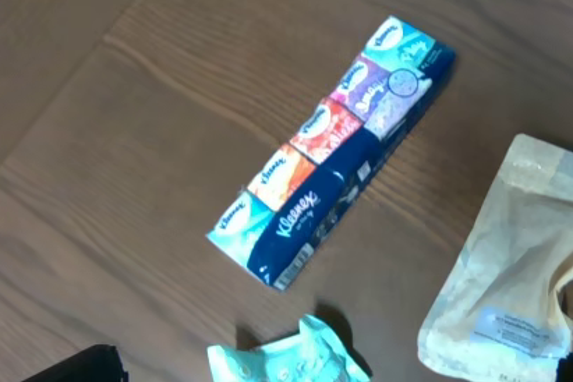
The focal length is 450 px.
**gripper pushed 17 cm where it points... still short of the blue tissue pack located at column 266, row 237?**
Yes

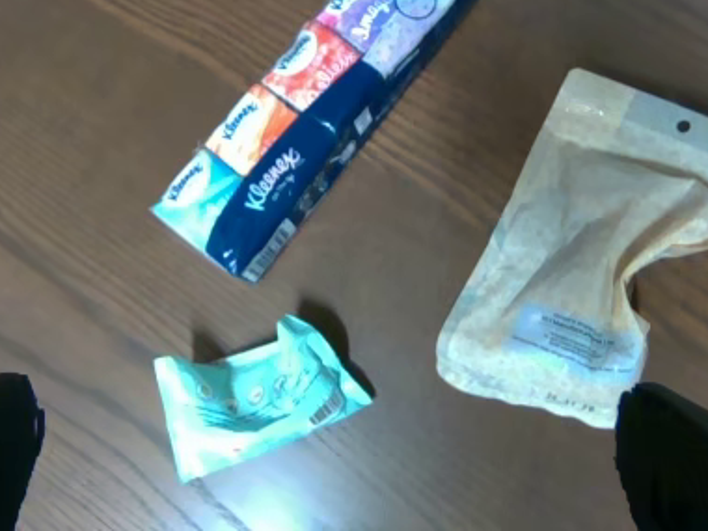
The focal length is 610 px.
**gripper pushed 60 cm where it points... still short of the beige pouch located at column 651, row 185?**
No

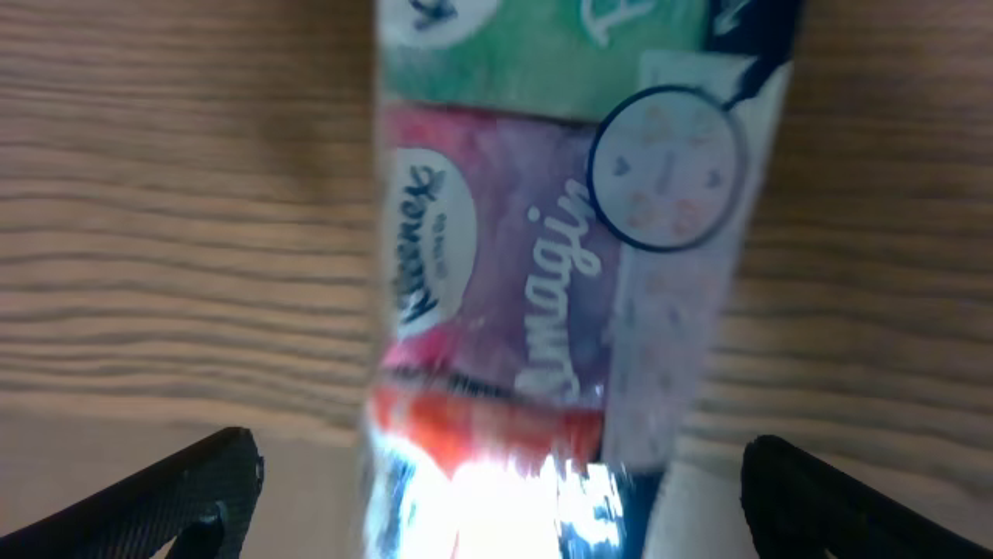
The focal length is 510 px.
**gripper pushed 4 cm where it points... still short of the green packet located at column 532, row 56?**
No

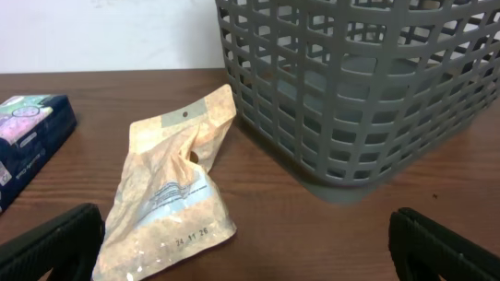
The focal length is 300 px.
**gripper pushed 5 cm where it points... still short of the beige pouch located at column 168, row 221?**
Yes

